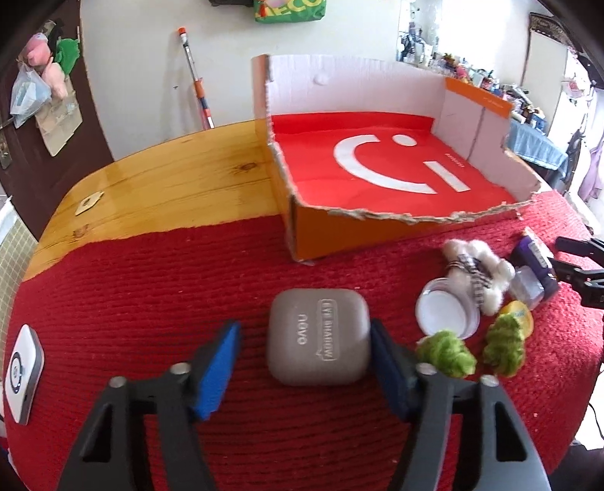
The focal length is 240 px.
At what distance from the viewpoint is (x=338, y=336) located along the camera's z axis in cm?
9.8

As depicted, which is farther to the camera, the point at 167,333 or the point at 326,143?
the point at 326,143

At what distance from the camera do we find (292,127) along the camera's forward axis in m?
0.271

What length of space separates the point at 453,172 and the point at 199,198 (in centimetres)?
27.5

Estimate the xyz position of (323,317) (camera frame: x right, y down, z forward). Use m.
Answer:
(0.010, 0.033, 0.104)

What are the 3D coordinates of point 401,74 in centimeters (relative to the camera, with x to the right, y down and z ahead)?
(13.3, -23.6, 23.7)

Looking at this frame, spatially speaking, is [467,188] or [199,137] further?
[199,137]

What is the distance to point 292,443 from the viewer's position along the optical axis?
0.083 metres

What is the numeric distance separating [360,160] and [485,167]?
170 millimetres

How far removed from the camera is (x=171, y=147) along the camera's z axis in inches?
11.88

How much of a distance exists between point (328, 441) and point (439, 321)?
0.314 ft

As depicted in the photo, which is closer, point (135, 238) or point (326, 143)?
point (135, 238)

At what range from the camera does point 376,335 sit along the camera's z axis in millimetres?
97

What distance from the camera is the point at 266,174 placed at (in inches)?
8.82

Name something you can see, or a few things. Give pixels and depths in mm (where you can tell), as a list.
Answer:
- white gadget [23,374]
- white jar [448,313]: 126 mm
- red mat [149,288]: 139 mm
- white plush [478,271]: 132 mm
- wooden table [168,181]: 233 mm
- torn box [379,235]

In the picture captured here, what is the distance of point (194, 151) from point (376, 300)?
0.945 feet

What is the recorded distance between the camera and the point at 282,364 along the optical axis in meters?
0.092

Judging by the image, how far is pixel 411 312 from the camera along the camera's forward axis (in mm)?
130
